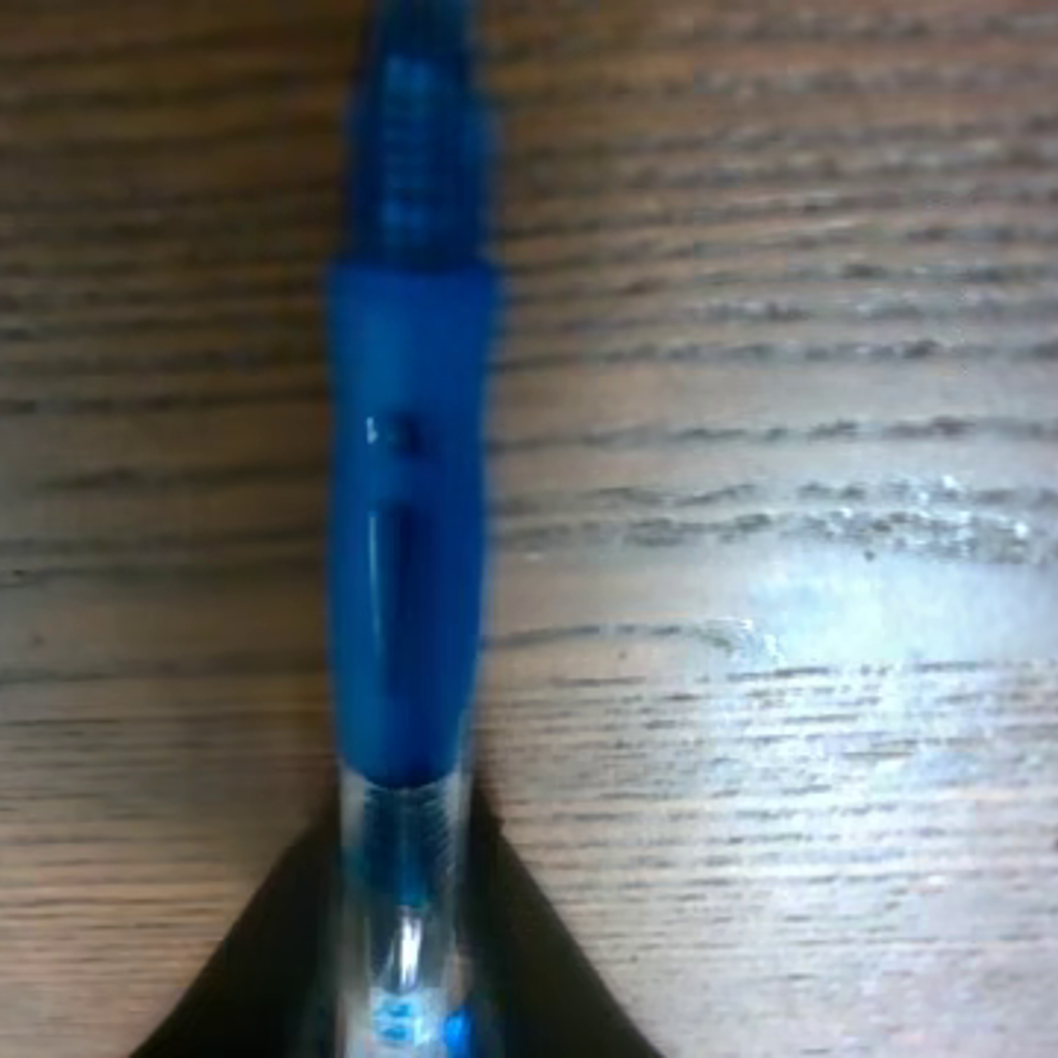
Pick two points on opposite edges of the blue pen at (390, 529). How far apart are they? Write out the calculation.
Physical span ≈ 1.2 cm
Edges: (330, 529), (483, 529)
Apparent span = 483 − 330 = 153 px
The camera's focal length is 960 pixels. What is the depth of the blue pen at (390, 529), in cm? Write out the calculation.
Depth = focal length × physical span ÷ apparent span = 960 × 1.2 ÷ 153 = 7.5 cm
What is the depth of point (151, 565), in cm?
8.1
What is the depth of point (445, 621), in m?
0.077
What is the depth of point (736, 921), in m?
0.099
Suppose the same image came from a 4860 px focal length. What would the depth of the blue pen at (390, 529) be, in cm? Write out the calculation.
Depth = focal length × physical span ÷ apparent span = 4860 × 1.2 ÷ 153 = 38.1 cm
